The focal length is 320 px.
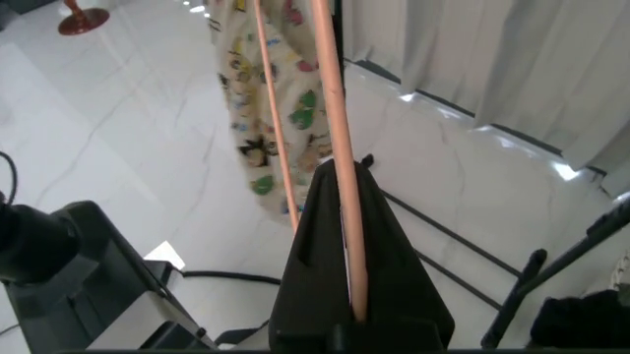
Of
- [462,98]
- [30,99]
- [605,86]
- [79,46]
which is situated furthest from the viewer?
[79,46]

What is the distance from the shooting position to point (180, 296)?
116.1cm

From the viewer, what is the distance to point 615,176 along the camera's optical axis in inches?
45.56

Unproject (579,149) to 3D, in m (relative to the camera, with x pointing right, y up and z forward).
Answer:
(1.040, 0.109, 1.222)

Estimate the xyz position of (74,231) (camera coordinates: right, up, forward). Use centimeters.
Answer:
(-32.8, -7.4, 43.3)

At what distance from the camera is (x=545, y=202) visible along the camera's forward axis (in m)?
1.22

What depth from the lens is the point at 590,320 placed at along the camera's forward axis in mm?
551

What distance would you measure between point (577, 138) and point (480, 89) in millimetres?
414

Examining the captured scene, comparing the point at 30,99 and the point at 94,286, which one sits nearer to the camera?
the point at 94,286

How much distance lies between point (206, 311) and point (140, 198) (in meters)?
0.65

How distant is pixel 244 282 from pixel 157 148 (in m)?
0.89

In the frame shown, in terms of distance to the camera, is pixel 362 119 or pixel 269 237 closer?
pixel 269 237

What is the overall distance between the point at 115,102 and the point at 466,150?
1.94 meters

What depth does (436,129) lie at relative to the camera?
1.49 metres

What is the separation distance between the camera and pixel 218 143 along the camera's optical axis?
159.8 cm

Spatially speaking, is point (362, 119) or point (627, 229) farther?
point (362, 119)

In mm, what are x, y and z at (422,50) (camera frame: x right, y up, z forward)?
(514, 594, 1477)

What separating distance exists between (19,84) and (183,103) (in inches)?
51.08

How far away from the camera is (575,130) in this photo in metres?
1.23

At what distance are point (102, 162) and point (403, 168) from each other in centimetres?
147.4

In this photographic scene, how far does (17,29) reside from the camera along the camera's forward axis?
2593 mm

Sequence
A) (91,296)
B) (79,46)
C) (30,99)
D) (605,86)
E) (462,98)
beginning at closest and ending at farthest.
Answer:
(91,296) → (605,86) → (462,98) → (30,99) → (79,46)

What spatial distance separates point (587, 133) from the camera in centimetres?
118.4
